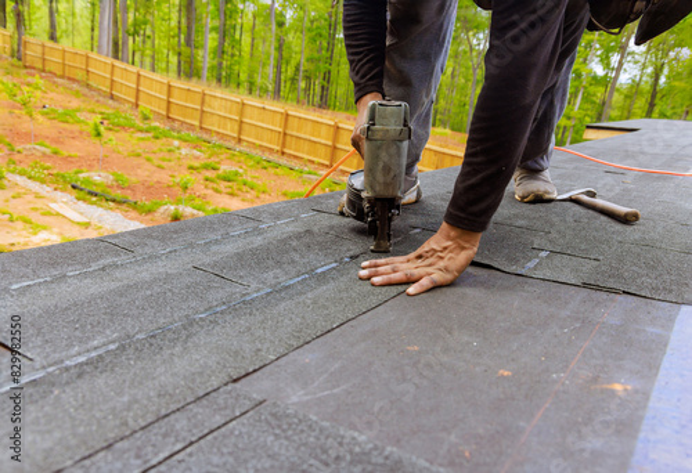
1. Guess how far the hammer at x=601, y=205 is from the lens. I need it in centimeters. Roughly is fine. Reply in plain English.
In this image, the depth of the hammer at x=601, y=205 is roughly 135 centimeters.
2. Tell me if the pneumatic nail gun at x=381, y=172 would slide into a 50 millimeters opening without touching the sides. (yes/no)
No
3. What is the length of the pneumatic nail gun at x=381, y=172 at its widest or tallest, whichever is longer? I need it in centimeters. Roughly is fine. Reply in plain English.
Measured along its longest side, the pneumatic nail gun at x=381, y=172 is about 29 centimeters.
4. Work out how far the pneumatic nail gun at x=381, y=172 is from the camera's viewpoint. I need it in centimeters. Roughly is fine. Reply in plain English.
In this image, the depth of the pneumatic nail gun at x=381, y=172 is roughly 104 centimeters.
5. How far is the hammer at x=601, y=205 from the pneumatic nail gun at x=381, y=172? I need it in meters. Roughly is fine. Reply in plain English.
Measured point to point, the hammer at x=601, y=205 and the pneumatic nail gun at x=381, y=172 are 0.65 meters apart.
